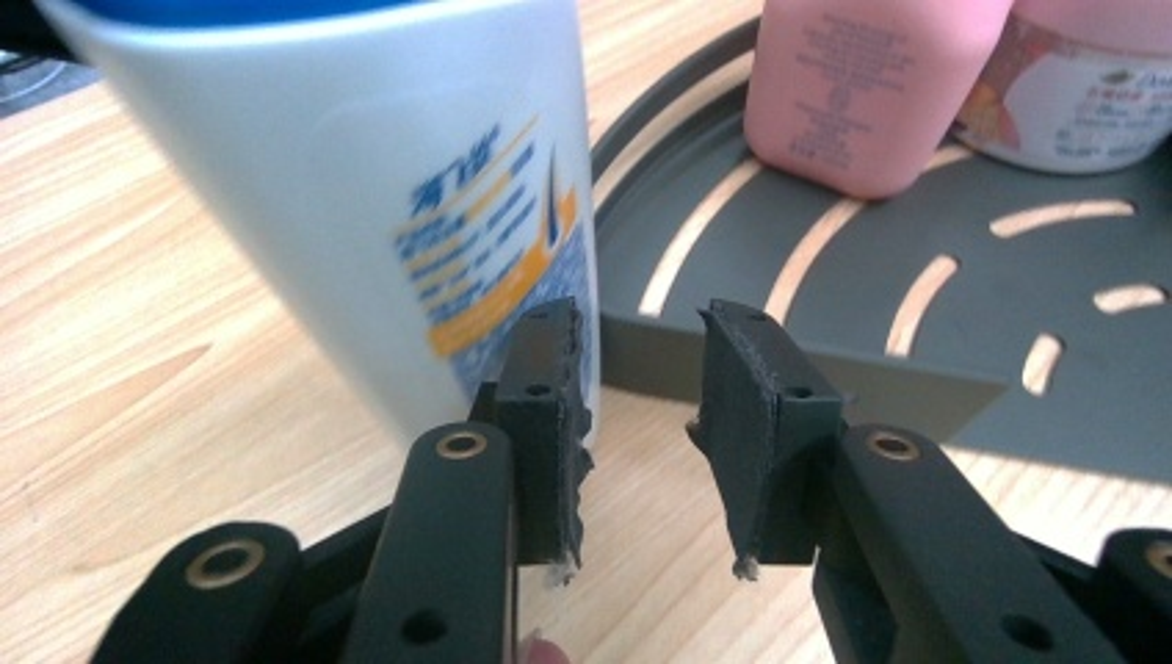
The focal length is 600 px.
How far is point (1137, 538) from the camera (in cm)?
5.8
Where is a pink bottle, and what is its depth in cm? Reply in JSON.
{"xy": [869, 65], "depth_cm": 18.2}
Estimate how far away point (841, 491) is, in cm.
7.1
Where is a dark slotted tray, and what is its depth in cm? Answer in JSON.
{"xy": [1018, 291], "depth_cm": 20.3}
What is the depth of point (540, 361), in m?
0.082
